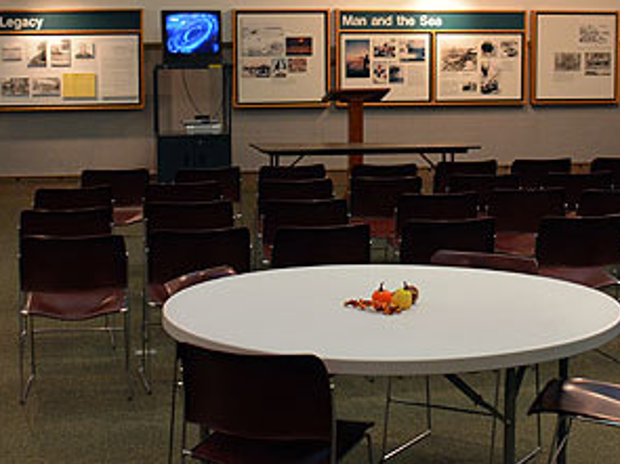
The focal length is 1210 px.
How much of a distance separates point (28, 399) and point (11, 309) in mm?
2069

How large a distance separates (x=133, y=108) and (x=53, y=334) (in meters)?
7.33

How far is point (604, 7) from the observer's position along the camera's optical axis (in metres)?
15.3

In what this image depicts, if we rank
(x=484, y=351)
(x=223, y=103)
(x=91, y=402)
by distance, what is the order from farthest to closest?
(x=223, y=103)
(x=91, y=402)
(x=484, y=351)

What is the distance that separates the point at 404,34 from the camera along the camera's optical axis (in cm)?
1488

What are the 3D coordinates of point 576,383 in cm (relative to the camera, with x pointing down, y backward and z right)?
(56, -452, 99)

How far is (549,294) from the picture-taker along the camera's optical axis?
4461mm

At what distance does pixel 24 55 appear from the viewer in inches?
552

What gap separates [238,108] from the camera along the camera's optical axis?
14594 mm

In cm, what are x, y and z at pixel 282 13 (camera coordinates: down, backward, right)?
(-263, -1450, -33)

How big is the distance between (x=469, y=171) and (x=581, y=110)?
645cm

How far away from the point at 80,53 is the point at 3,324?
23.5 ft

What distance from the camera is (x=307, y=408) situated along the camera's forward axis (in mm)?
3538

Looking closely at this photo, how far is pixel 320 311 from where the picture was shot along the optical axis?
13.7 feet

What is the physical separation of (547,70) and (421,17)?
180 cm

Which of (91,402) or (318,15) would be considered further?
(318,15)

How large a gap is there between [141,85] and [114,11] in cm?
91

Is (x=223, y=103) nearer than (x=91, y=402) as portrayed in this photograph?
No

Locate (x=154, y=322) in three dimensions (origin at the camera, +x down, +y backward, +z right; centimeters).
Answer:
(57, -766, -98)

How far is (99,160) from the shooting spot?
14.4 m

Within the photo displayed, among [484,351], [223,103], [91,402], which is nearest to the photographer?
[484,351]

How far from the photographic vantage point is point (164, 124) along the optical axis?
14.5m
